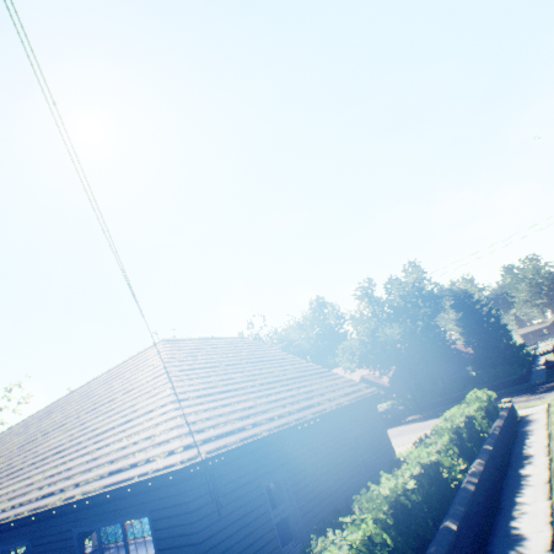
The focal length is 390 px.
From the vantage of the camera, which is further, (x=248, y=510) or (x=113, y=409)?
(x=113, y=409)

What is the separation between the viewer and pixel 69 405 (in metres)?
15.9

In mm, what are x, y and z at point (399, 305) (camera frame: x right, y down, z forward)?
(12551, 3225, 42527)

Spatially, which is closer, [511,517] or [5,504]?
[511,517]

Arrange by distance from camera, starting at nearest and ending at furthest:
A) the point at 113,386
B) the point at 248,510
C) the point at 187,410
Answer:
the point at 248,510, the point at 187,410, the point at 113,386

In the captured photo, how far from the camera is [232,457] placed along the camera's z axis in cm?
765

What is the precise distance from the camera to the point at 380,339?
138 feet

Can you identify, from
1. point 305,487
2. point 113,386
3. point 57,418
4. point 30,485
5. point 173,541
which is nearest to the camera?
point 173,541

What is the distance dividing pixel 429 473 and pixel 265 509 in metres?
4.13

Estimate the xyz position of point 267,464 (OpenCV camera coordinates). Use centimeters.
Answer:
(-27, 438, 900)

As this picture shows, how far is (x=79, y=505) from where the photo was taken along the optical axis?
7899 millimetres

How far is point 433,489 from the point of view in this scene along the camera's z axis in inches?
380

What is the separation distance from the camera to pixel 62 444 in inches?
481

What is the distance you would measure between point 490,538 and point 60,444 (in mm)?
12186

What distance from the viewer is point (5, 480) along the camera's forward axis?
12.9 meters

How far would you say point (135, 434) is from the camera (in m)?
9.13

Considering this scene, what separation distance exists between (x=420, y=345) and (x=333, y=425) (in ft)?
106

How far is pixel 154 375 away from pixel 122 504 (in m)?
4.45

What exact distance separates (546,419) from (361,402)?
10486 millimetres

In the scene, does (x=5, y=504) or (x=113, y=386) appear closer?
(x=5, y=504)

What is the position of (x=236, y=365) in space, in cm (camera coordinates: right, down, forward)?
(-154, 329, 1409)

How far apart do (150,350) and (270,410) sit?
6.28 m

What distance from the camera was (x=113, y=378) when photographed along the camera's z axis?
1479cm
